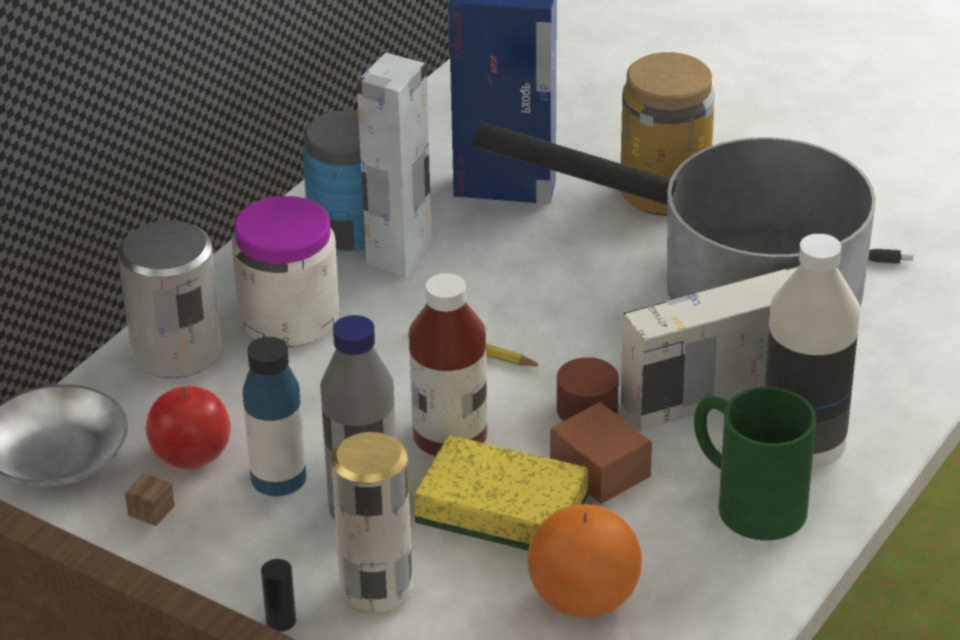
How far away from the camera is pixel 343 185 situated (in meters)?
2.081

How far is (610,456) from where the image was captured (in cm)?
185.9

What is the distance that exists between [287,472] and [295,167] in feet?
1.981

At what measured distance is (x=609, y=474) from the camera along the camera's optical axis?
6.096 ft

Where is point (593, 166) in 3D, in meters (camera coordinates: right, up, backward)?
(0.094, 0.127, -2.044)

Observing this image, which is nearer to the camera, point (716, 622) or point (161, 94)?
point (716, 622)

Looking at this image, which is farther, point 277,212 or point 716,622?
point 277,212

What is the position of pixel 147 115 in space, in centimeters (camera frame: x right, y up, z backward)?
(-29.3, 18.0, -217.3)

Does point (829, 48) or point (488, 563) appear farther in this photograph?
point (829, 48)

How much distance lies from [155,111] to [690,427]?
57.9 cm

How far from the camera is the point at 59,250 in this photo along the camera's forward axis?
6.981 ft

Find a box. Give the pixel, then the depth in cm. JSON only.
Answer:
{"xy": [395, 163], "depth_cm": 202.9}

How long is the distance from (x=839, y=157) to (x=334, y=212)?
428 mm

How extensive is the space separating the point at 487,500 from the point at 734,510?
0.603 ft

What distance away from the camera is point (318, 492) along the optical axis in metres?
1.887

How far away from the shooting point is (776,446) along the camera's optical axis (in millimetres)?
1780

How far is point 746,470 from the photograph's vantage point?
180.2cm

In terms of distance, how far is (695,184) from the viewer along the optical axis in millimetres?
2087
